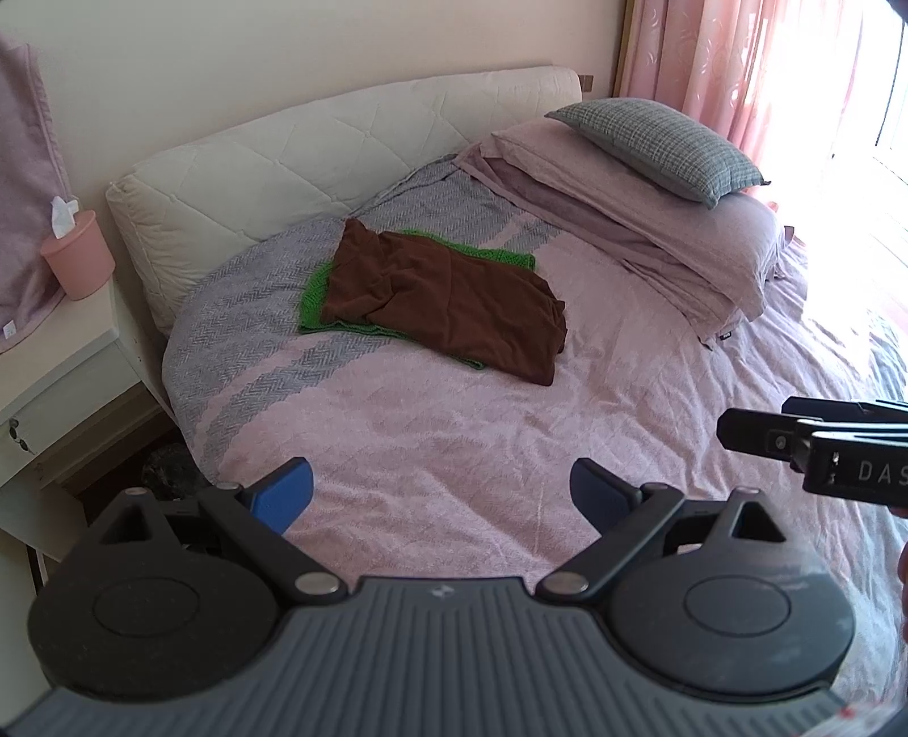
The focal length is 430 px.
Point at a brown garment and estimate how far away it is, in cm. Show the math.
Location: (493, 313)
Endpoints: (332, 267), (565, 334)
Apparent size = √((565 − 332)² + (334 − 267)²) = 242 px
True size ≈ 40.5 cm
Depth = focal length × true size / apparent size = 430 × 40.5 / 242 = 72.0 cm
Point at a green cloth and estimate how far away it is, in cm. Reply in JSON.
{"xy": [316, 287], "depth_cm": 70.8}
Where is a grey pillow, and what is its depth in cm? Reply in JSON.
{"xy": [663, 144], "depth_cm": 65.6}
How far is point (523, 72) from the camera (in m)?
1.059
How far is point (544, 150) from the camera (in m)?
0.834
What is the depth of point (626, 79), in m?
1.485
